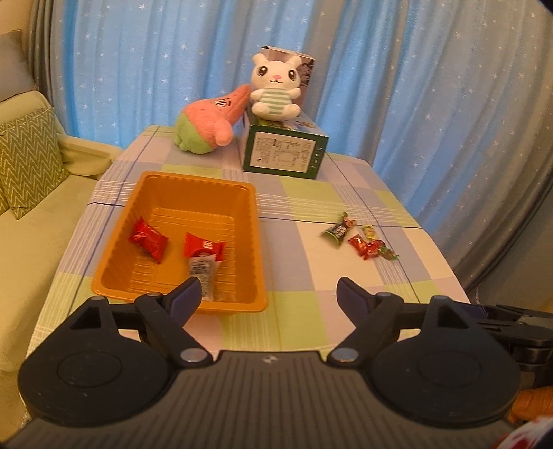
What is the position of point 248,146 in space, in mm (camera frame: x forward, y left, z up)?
(606, 52, 173)

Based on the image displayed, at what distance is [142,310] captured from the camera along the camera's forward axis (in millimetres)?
81

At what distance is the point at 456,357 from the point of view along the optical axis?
48 millimetres

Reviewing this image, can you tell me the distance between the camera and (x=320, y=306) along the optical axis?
0.383 metres

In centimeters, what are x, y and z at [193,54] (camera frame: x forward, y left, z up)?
(77.6, 28.1, 60.0)

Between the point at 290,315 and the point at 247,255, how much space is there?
109 mm

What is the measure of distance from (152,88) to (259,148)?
2.158ft

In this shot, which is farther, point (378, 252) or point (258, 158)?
point (258, 158)

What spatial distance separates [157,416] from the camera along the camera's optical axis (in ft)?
0.121

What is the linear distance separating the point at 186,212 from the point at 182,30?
728 mm

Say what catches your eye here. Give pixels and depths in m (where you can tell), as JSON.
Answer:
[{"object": "tray", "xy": [254, 221], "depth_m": 0.408}, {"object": "red candy", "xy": [363, 246], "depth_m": 0.502}, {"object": "red packet", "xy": [149, 239], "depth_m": 0.358}, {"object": "small yellow candy", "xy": [369, 230], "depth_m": 0.560}, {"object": "clear packet", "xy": [206, 276]}, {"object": "green-and-red candy", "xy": [389, 254], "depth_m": 0.504}]

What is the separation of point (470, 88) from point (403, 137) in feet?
1.300

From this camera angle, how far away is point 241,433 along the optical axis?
0.036 meters

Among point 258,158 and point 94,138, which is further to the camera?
point 94,138

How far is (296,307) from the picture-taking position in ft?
1.221

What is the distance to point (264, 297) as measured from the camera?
0.977ft

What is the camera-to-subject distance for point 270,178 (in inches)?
25.41
